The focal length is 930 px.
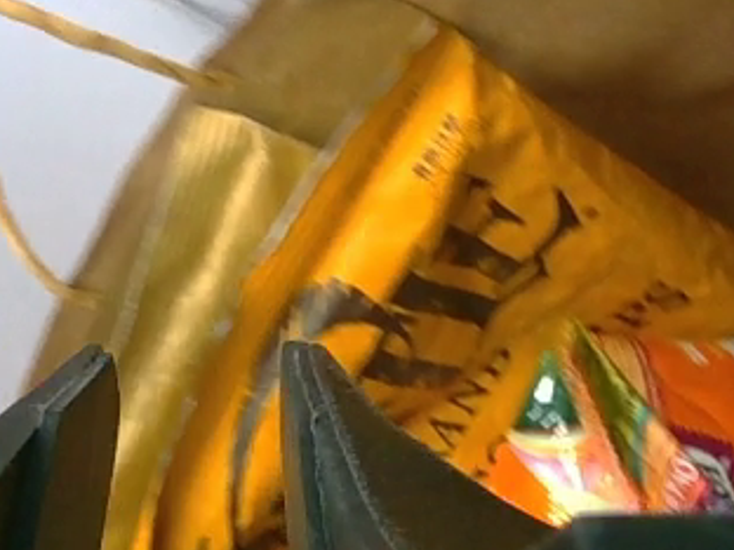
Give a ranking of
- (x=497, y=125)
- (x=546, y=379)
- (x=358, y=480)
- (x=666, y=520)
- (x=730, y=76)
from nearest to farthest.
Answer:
(x=666, y=520), (x=358, y=480), (x=497, y=125), (x=730, y=76), (x=546, y=379)

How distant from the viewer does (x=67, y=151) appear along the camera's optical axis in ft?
1.495

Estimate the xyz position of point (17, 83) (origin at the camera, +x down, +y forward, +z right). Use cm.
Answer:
(-9.9, 45.5, -18.0)

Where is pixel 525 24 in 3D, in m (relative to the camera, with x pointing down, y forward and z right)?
(-0.054, 0.205, 0.034)

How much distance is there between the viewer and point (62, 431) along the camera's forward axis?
0.105 m

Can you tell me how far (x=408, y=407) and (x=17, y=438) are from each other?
161 millimetres

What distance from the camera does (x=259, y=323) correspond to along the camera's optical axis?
0.714ft

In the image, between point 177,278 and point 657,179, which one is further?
point 657,179

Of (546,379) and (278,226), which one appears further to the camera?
(546,379)

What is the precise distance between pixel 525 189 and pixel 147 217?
3.54 inches

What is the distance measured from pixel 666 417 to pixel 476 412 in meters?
0.050

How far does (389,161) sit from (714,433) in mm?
103

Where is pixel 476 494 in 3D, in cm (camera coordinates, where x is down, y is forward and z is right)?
(2.0, 8.7, 1.0)

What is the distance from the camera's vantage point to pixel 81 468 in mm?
118

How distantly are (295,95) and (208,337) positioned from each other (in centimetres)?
6.0

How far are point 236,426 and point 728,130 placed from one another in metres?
0.150

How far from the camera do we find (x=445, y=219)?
21.5 cm

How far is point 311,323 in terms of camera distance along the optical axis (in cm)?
21.9

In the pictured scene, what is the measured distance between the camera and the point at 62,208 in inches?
17.20

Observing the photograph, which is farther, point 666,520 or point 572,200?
point 572,200

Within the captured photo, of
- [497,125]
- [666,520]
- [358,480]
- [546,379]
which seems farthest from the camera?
[546,379]

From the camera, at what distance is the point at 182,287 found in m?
0.219

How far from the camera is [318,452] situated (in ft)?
0.339
